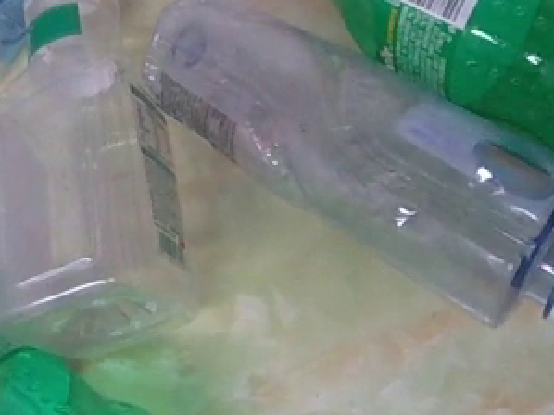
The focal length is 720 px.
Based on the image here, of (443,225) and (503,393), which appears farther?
(503,393)

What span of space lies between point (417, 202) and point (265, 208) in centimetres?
8.4

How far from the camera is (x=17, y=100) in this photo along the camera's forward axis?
10.60 inches

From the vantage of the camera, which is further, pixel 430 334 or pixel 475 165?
pixel 430 334

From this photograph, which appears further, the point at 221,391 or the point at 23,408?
the point at 221,391

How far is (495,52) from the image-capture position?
0.684 feet

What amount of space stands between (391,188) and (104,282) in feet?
0.303

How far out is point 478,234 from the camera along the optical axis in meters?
0.201

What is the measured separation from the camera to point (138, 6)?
32.9 cm

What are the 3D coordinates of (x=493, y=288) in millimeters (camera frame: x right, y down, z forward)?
(60, 22, 202)

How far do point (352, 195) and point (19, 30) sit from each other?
19.7cm

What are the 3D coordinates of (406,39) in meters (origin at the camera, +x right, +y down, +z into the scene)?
(0.041, -0.053, 0.225)

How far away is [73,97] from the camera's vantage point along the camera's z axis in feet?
0.852

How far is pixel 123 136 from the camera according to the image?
0.828ft

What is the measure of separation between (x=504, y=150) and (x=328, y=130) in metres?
0.053

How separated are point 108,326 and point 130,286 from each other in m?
0.028

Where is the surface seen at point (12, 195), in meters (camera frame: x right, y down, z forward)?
(-0.092, -0.004, 0.251)

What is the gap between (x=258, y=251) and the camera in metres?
0.277

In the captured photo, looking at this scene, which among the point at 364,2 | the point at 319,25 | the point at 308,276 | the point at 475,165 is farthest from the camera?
the point at 319,25

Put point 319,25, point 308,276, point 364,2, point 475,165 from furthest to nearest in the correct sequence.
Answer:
point 319,25, point 308,276, point 364,2, point 475,165

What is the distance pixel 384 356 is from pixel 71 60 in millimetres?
159

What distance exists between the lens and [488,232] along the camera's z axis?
0.656 ft

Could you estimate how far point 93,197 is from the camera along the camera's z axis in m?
0.238
